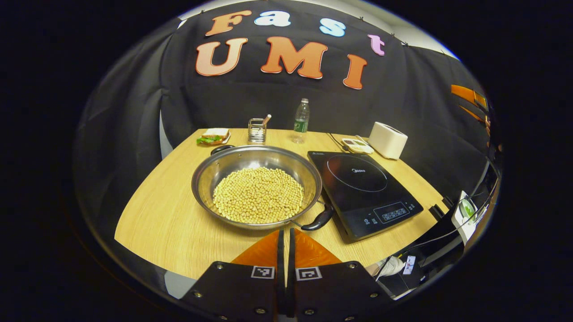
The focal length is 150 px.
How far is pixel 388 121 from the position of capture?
788 millimetres

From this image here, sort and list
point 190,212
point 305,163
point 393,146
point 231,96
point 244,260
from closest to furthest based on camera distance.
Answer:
point 244,260 < point 190,212 < point 305,163 < point 393,146 < point 231,96

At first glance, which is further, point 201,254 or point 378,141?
point 378,141

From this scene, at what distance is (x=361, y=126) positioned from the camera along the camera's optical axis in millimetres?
854

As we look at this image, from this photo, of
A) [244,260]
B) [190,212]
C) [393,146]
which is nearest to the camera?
[244,260]

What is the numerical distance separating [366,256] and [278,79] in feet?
3.06

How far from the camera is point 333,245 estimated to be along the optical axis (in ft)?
0.72

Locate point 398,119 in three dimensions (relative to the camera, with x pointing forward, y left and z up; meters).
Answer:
(0.741, -0.798, 0.355)

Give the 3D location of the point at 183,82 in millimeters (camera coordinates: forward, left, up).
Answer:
(573, 644, 574)

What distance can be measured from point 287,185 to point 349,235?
19.7 cm

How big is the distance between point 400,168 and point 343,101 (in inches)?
21.90

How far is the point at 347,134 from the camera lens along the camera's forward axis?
891 mm

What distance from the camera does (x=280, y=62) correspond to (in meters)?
0.62

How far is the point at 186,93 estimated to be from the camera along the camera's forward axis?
0.63 m

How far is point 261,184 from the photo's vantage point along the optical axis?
0.34m

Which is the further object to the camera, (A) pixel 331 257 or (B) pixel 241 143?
(B) pixel 241 143

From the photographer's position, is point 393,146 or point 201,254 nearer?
point 201,254

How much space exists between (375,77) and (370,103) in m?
0.23

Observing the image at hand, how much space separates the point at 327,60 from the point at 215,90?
695mm

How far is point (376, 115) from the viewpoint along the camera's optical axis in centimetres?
80.7

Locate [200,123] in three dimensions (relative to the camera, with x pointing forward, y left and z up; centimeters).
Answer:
(79.4, 57.3, 30.1)

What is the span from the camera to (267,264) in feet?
0.26

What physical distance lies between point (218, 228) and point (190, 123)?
877mm
